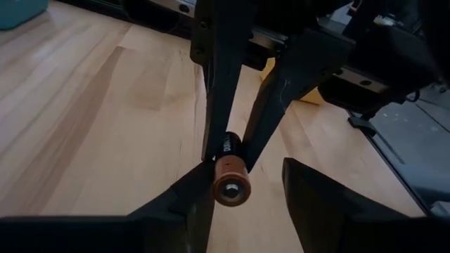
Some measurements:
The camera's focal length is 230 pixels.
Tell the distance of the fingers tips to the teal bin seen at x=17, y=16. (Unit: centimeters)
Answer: about 42.3 centimeters
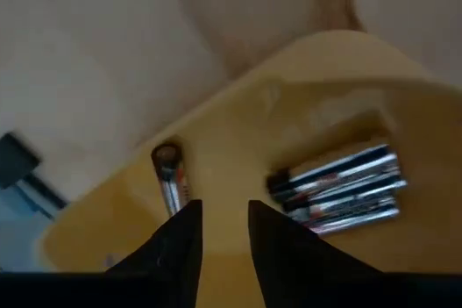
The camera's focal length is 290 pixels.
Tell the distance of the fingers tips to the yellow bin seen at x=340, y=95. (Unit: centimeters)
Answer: about 5.9 centimeters
